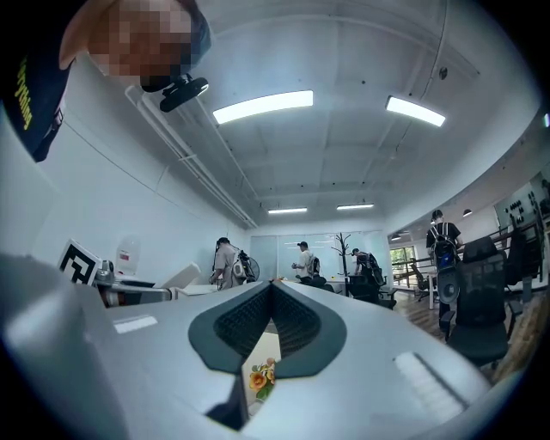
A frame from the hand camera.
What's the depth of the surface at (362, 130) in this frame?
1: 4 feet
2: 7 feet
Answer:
2: 7 feet
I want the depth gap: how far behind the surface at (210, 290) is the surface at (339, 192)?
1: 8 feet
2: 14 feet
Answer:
1: 8 feet
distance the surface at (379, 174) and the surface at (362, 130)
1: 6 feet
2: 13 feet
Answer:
1: 6 feet
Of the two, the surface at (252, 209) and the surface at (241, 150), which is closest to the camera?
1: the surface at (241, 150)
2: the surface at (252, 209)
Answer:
1: the surface at (241, 150)
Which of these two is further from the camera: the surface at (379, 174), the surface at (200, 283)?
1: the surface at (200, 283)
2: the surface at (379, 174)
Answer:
2: the surface at (379, 174)
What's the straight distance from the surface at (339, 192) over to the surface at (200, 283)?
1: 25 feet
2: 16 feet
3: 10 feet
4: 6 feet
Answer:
2: 16 feet
